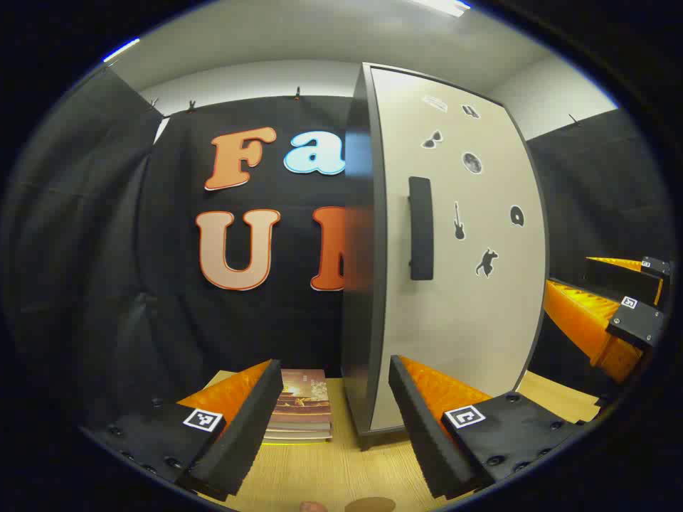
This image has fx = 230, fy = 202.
The closed cabinet door @ (462, 299) is how far from the camera?
1) 31 centimetres
2) 72 centimetres
3) 21 centimetres
4) 48 centimetres
1
Pixel (507, 247) is how far from the camera?
1) 67 centimetres
2) 33 centimetres
3) 138 centimetres
4) 284 centimetres
2
Pixel (255, 218) is how far from the camera?
1) 165 centimetres
2) 75 centimetres
2
Pixel (385, 277) is how far from the camera?
1) 30 centimetres
2) 21 centimetres
1
